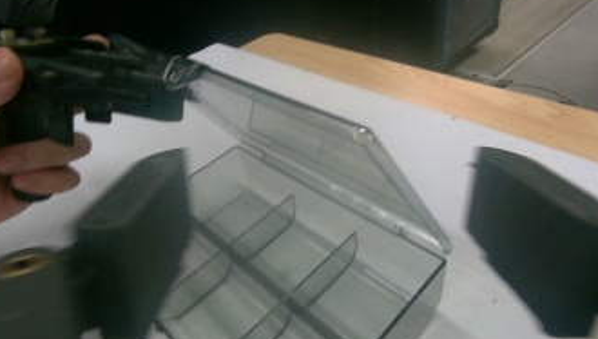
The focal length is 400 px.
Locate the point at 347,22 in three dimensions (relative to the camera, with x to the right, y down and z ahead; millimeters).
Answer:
(173, -529, 1424)

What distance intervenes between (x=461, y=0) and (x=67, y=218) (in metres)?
1.69

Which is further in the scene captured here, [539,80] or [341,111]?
[539,80]

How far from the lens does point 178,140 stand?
1.368ft

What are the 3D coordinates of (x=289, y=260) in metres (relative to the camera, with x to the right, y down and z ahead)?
(-0.007, 0.063, 0.272)

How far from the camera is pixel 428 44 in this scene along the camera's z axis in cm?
152.5

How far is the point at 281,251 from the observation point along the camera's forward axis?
0.917 ft

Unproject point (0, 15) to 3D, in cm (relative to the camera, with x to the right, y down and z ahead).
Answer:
(-17.4, -9.0, 23.1)

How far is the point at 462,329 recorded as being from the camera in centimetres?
21.6

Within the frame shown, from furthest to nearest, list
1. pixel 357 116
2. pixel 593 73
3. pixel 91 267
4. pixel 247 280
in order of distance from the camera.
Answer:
1. pixel 593 73
2. pixel 357 116
3. pixel 247 280
4. pixel 91 267

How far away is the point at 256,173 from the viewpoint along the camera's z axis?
0.32 m

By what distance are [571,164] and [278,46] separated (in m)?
0.44

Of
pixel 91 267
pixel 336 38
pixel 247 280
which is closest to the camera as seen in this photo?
pixel 91 267

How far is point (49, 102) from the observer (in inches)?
8.82

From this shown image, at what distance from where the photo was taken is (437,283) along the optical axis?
200 millimetres

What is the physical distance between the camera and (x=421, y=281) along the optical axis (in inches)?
8.91

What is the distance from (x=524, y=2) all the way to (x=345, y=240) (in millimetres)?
2607

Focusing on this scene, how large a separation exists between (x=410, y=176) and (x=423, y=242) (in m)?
0.11

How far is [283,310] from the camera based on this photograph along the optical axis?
0.24m

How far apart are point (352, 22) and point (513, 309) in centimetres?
136.6

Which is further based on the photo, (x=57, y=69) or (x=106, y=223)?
(x=57, y=69)

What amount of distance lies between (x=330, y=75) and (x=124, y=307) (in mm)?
472

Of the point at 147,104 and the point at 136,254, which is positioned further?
the point at 147,104
